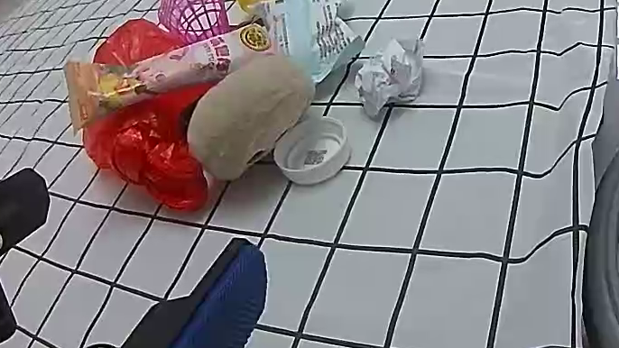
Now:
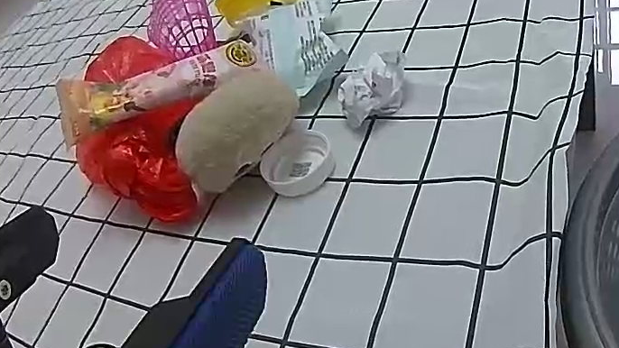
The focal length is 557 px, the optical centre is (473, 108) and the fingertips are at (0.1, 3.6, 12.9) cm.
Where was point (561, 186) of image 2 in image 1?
[587, 178]
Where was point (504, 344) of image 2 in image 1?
[528, 340]
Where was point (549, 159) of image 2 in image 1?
[574, 150]
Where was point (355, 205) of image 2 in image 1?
[372, 194]
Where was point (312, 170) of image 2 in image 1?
[328, 158]
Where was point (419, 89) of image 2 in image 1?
[437, 77]
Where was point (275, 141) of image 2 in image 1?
[290, 127]
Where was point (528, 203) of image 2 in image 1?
[551, 195]
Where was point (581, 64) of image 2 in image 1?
[603, 55]
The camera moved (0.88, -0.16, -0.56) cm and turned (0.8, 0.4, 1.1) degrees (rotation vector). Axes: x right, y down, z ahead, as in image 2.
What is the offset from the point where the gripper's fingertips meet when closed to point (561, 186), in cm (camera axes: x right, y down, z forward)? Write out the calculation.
Same point in image 1: (587, 178)
Lens distortion: small
Corrected for the turn = (587, 178) rotated by (-0.8, -0.4, -1.1) degrees = (585, 184)
Shift in x = 585 − 561 = 24 px
Pixels from centre = 585 − 473 = 112 px
Depth = (focal length × move right − pixels from centre × move ahead) / shift = (557 × 0.88 − 112 × (-0.56)) / 24 = (490.16 − (-62.72)) / 24 = 552.88 / 24 = 23.0 cm
Right of the camera = (x − centre x) × depth / focal length = (561 − 473) × 23.0 / 557 = 3.6 cm
Down from the camera = (y − centre y) × depth / focal length = (186 − 108) × 23.0 / 557 = 3.2 cm
From the fingertips = (right, down, depth) − fingertips = (3.6, 3.2, 23.0) − (0.1, 3.6, 12.9) = (3.5, -0.4, 10.1) cm
If I closed now, would that point be between the fingertips? no
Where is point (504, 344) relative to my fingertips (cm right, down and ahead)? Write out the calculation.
Same point in image 1: (528, 340)
Lens distortion: too large to triangulate
Estimated depth ≈ 19.1 cm
Right of the camera ≈ 1.1 cm
Down from the camera ≈ 8.7 cm
From the fingertips = (right, down, depth) − fingertips = (1.1, 8.7, 19.1) − (0.1, 3.6, 12.9) = (1.0, 5.1, 6.2) cm
If I closed now, would that point be between the fingertips? no
